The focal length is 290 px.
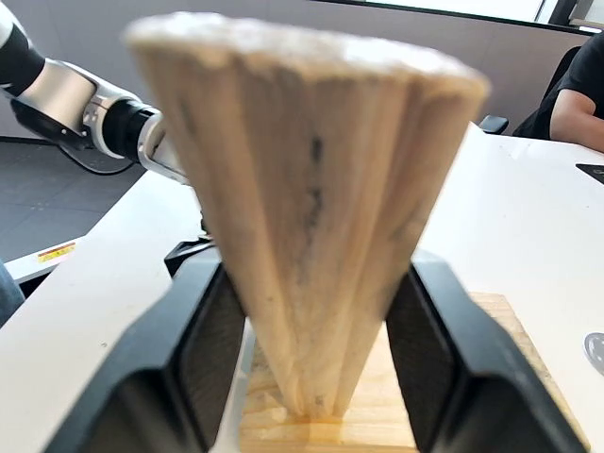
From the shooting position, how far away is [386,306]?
77 millimetres

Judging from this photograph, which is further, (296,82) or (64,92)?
(64,92)

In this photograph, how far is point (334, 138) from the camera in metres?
0.06

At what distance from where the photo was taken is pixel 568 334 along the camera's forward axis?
0.844ft

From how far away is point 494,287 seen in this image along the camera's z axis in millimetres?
296

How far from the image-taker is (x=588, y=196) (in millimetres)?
442

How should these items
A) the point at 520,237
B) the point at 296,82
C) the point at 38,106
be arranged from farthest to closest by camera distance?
the point at 520,237 → the point at 38,106 → the point at 296,82

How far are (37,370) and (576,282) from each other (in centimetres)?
50.6

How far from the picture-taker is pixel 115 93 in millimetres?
279

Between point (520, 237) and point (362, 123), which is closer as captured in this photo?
point (362, 123)

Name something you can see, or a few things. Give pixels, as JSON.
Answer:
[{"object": "floor", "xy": [65, 203]}, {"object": "yellow label", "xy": [56, 253]}]

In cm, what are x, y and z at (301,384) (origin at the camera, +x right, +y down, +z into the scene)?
(-0.2, 5.4, 10.7)

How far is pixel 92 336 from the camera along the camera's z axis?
0.781ft

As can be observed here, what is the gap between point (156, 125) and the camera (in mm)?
265

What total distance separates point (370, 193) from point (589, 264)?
1.358ft

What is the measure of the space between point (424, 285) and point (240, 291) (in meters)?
0.04

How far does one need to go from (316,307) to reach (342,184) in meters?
0.03

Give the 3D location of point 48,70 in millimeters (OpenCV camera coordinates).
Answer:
(-240, -159, 262)
